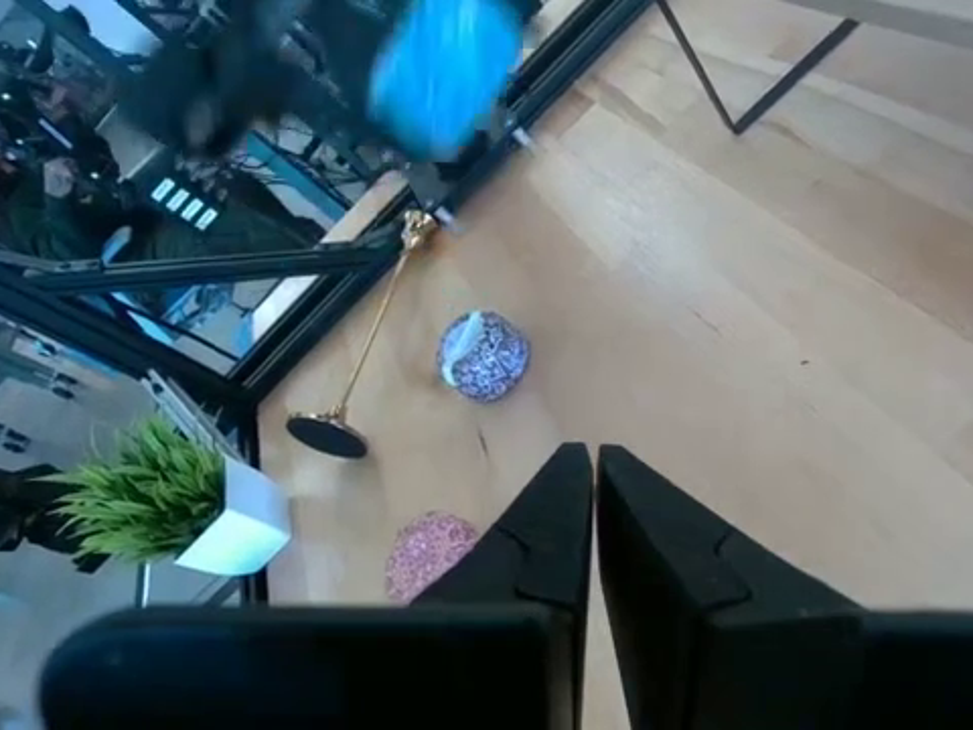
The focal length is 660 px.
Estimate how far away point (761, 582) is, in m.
0.06
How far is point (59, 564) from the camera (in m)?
3.13
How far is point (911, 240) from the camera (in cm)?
33.5
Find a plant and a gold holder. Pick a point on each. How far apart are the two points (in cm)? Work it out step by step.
Plant: at (144, 503), depth ≈ 46.8 cm
Gold holder: at (321, 428), depth ≈ 50.8 cm
Gap in the image plane ≈ 12.4 cm
Depth gap = 50.8 - 46.8 = 4.0 cm
Distance = √(gap in the image plane² + depth gap²) = √(12.4² + 4.0²) = 13.0 cm
